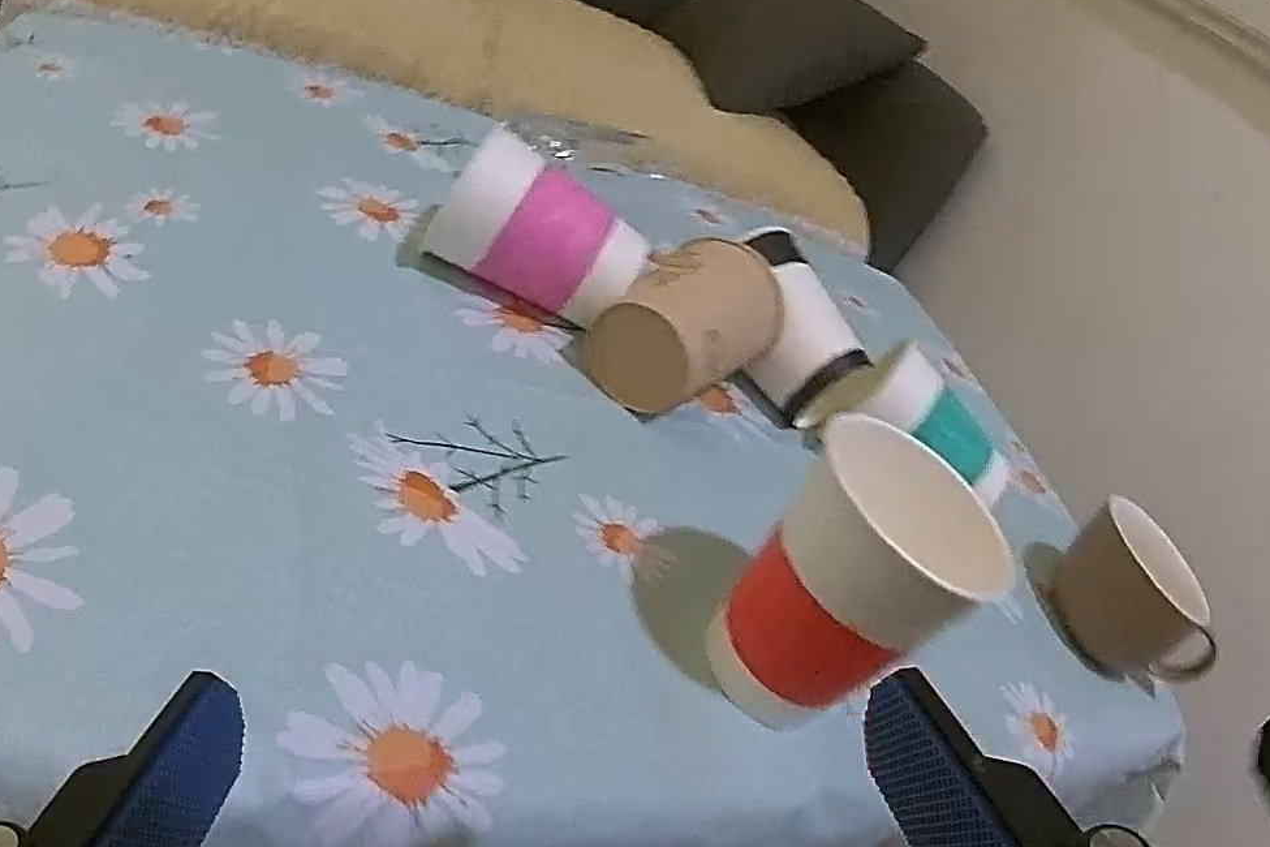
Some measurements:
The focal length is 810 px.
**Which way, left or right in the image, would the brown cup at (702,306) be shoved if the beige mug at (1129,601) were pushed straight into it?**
Left.

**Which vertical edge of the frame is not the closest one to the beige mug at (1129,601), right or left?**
Left.

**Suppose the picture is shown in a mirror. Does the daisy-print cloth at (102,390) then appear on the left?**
No.

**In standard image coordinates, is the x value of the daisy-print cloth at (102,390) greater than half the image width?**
No.

